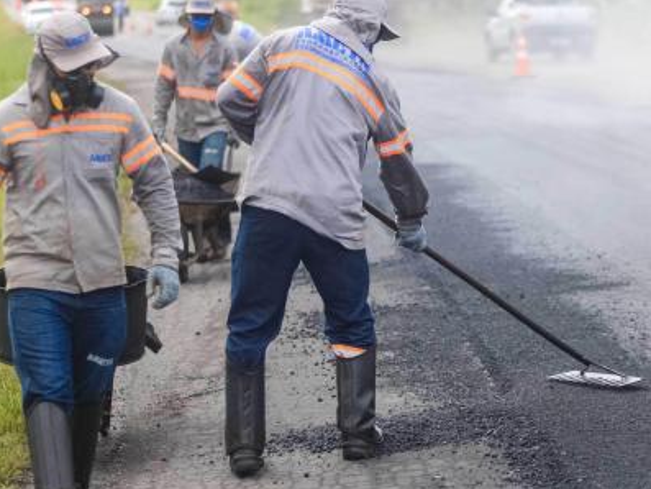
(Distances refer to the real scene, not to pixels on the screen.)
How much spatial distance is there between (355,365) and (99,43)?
5.27 ft

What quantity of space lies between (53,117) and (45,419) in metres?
0.92

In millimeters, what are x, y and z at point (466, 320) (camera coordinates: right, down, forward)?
(682, 369, 8884)

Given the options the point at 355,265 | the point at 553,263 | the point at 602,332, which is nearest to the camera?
the point at 355,265

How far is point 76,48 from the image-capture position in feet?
18.5

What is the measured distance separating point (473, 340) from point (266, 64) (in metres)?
2.34

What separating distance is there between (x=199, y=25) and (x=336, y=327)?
4.92 metres

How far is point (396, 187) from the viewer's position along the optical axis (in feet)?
21.8

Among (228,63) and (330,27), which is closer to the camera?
(330,27)

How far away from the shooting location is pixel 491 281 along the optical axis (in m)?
9.95

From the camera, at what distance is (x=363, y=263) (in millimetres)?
6631

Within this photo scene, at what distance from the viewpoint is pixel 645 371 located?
7.54 m

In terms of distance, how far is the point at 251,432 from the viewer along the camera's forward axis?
6.43m

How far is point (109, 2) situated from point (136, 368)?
6676cm

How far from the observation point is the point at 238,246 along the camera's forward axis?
21.6 ft

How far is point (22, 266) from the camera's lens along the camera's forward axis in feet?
18.6

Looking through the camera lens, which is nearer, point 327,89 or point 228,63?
point 327,89

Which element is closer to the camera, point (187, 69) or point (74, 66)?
point (74, 66)

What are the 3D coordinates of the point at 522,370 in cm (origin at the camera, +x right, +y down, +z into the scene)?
(82, 53, 770)

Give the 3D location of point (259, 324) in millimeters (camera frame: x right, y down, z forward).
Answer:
(-231, 281, 6511)

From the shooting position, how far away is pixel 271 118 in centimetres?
649

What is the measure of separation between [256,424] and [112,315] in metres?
0.84

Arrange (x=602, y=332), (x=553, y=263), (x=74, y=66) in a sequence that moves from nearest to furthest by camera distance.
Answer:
(x=74, y=66), (x=602, y=332), (x=553, y=263)
